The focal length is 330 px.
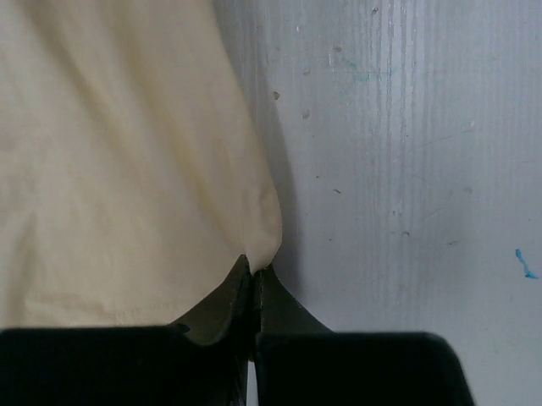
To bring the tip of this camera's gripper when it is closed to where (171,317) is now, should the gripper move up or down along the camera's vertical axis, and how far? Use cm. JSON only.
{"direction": "down", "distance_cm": 3.1}

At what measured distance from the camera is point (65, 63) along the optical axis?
14.6 centimetres

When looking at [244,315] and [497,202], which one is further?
[497,202]

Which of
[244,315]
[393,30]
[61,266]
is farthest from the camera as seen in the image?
[61,266]

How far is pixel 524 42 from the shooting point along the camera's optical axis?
5.11 inches

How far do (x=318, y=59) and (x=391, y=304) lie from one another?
0.376ft

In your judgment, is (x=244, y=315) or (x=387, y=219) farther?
(x=387, y=219)

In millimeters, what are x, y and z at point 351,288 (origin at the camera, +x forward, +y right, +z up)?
(154, 35, -39)

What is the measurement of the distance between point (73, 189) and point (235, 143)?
0.270 ft

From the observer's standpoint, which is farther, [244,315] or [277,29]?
[277,29]

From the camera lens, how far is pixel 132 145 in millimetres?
149

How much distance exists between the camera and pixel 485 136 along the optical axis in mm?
137

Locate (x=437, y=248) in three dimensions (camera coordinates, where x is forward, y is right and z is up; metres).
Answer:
(0.147, 0.072, -0.019)

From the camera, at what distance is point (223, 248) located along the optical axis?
0.507 feet

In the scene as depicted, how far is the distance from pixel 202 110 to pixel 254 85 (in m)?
0.025

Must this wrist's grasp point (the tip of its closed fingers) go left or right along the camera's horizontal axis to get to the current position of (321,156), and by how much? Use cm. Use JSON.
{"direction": "right", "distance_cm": 2.8}

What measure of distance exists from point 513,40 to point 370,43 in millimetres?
56

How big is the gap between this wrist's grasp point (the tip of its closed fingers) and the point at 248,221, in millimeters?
18

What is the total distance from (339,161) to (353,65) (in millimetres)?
40

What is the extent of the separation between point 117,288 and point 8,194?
0.230 ft

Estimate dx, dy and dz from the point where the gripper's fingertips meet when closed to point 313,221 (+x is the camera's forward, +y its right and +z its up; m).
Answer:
(0.003, 0.025, 0.017)

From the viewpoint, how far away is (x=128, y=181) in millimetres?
152

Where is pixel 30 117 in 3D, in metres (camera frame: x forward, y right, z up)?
(0.152, -0.115, 0.041)

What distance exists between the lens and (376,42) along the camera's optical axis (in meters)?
0.136

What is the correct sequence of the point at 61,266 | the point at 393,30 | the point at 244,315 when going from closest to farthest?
the point at 244,315
the point at 393,30
the point at 61,266

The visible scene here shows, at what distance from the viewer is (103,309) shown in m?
0.165

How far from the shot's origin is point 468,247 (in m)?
0.145
